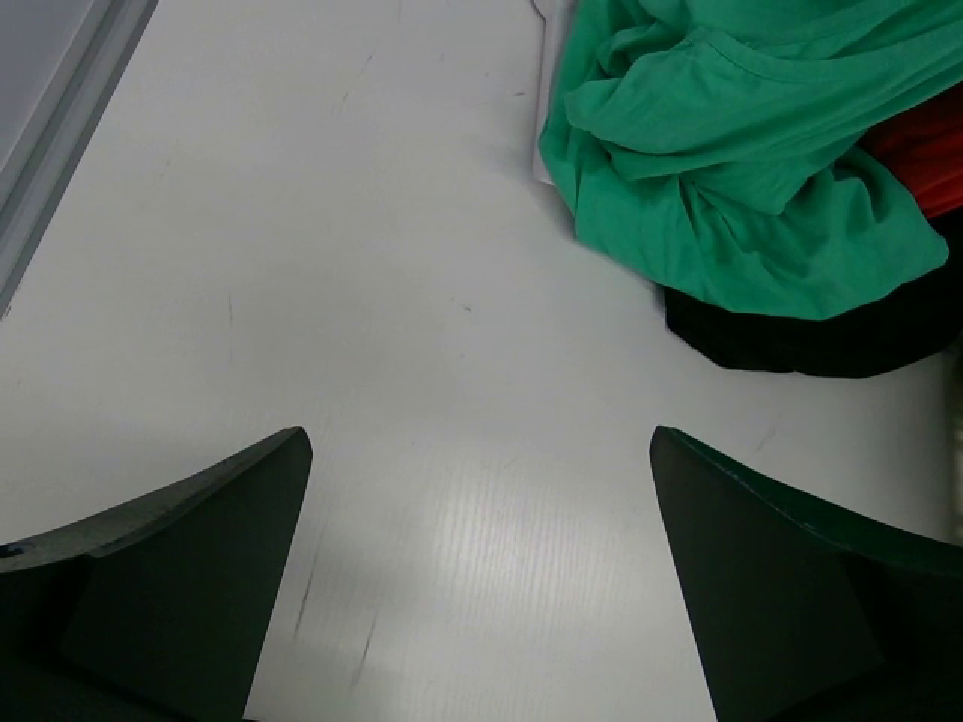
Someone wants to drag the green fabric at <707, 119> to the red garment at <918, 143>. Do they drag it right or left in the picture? Right.
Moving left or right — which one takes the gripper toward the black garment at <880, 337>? Right.
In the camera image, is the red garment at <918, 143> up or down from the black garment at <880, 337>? Up.
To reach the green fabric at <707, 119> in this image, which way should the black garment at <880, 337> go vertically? Up.
